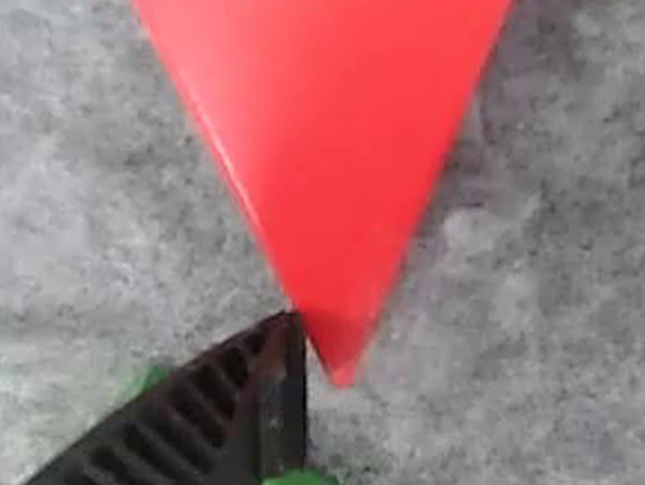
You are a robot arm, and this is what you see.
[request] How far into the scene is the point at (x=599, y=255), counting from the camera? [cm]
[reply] 12.7 cm
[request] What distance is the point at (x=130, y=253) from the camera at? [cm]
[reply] 13.1 cm
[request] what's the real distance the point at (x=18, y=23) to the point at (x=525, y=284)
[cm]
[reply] 7.0 cm
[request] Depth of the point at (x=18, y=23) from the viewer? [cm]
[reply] 12.1 cm
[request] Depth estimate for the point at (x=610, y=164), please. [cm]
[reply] 12.2 cm
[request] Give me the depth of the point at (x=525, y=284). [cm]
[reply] 12.9 cm
